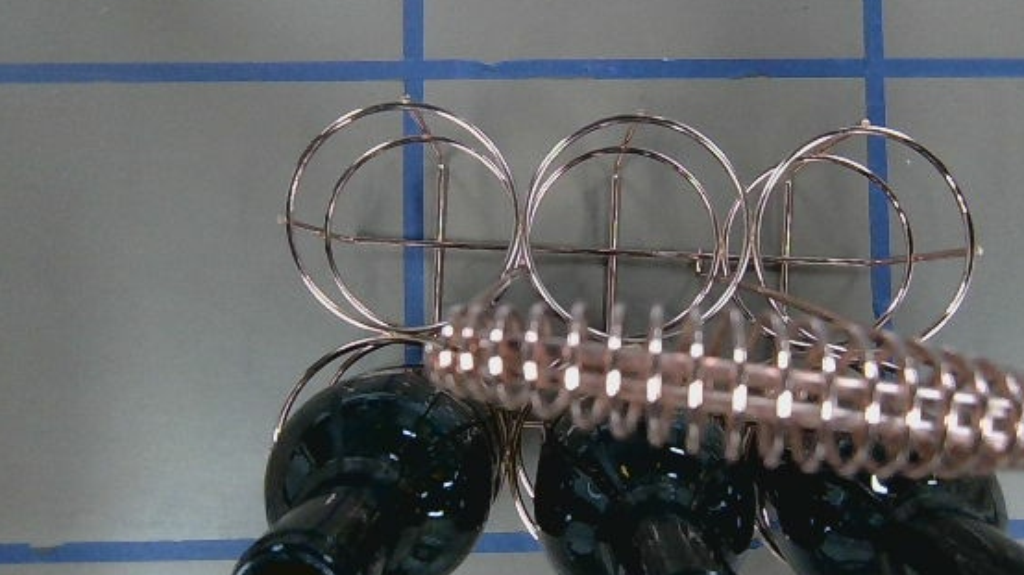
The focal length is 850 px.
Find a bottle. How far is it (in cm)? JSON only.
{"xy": [381, 474], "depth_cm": 23.1}
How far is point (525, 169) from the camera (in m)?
0.433
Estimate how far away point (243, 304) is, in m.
0.426
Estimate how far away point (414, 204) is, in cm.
43.1
